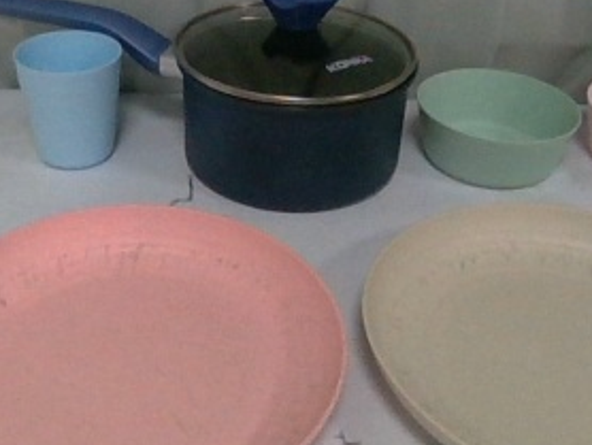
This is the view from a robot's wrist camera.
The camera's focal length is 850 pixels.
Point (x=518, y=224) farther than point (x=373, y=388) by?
The gap is 0.099 m.
